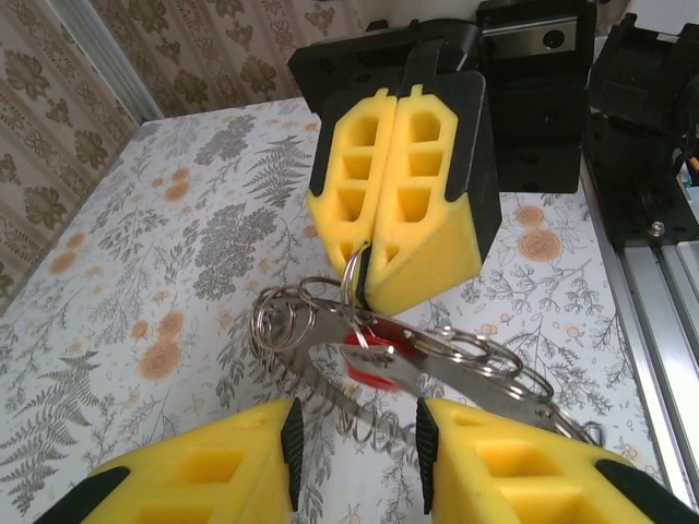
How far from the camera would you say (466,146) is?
115 millimetres

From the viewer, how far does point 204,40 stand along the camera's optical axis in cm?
71.9

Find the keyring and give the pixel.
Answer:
(328, 329)

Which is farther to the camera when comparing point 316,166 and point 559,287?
point 559,287

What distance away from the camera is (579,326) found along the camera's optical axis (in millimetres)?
355

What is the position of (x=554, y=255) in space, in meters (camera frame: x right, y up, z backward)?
(0.191, 0.006, -0.403)

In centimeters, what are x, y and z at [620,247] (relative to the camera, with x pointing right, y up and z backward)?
(25.0, 1.4, -39.3)

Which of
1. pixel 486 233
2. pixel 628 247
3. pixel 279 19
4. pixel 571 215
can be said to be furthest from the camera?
pixel 279 19

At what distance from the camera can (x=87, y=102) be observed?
731mm

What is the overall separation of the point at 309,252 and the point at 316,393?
168mm

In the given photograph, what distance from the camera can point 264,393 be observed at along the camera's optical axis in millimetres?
386

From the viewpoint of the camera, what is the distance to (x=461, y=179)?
0.370 feet

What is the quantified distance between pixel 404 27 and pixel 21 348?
57.1 cm

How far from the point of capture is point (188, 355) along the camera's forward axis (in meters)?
0.43

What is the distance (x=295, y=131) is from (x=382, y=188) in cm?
56.5

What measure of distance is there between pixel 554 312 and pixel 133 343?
1.400 feet

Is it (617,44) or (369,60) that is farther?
(617,44)

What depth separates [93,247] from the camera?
0.59 meters
